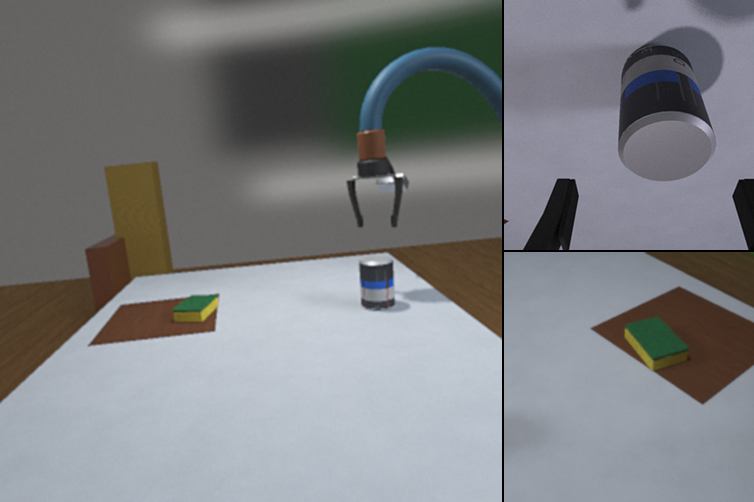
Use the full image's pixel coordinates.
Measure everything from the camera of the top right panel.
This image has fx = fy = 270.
- Okay, the can at x=663, y=116 versus the spot at x=556, y=97: which one's closer to the camera?
- The can at x=663, y=116.
- What is the depth value of the spot at x=661, y=72?
- 22 centimetres.
- please estimate depth for the spot at x=726, y=225
- 49 centimetres.
- What distance is the spot at x=598, y=161 from the camera at?
- 38 centimetres.
- Figure out whether the spot at x=587, y=69 or the spot at x=643, y=98 is nearer the camera.
- The spot at x=643, y=98.
- Camera-to-spot at x=640, y=181 range?
- 41 centimetres.
